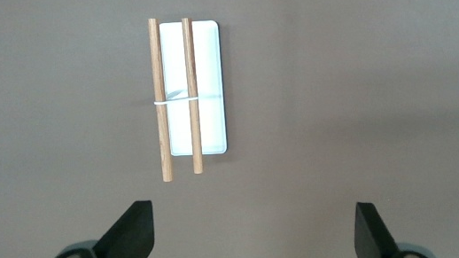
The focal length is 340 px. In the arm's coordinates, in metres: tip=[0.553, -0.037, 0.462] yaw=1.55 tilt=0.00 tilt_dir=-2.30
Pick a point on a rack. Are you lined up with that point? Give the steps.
Rack: at (191, 94)
Going straight down, the gripper lands at: (271, 105)
Error right in the image ≈ -0.120 m
Error up in the image ≈ 0.032 m
Image right, in the arm's axes = (cos(yaw), sin(yaw)) = (cos(1.55), sin(1.55)) = (0.021, 1.000)
Image up, in the arm's axes = (-sin(yaw), cos(yaw)) = (-1.000, 0.021)
Move = error right · image right + error up · image up = -0.120 · (0.021, 1.000) + 0.032 · (-1.000, 0.021) = (-0.035, -0.119) m
Target = tip + move = (0.553, -0.037) + (-0.035, -0.119) = (0.518, -0.156) m
Length of the move = √((-0.035)² + (-0.119)²) = 0.124 m
Lined up (within 0.02 m)? 0.124 ≥ 0.02, so no
